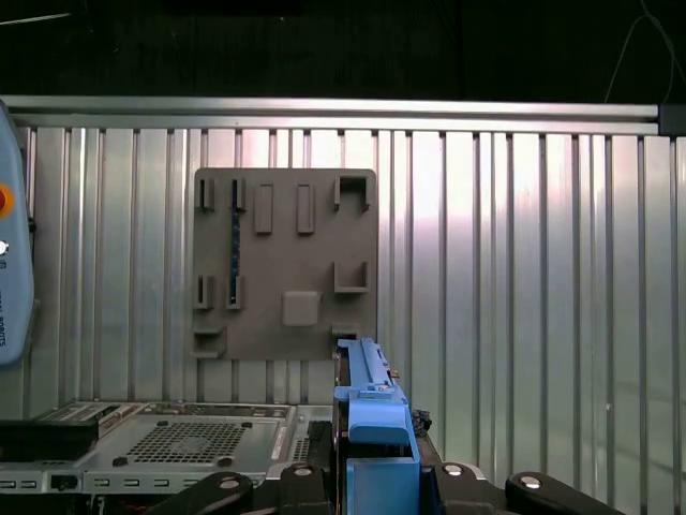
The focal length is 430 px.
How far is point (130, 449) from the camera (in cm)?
34.9
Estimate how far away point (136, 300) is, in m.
0.48
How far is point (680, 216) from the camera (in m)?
0.50
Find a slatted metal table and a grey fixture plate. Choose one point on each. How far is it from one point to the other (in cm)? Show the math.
Slatted metal table: at (515, 269), depth ≈ 49.2 cm
Grey fixture plate: at (284, 269), depth ≈ 47.7 cm
Difference in the image plane ≈ 26.5 cm
Depth difference = 49.2 - 47.7 = 1.5 cm
Distance = sqrt(difference in the image plane^2 + depth difference^2) = sqrt(26.5^2 + 1.5^2) = 26.5 cm
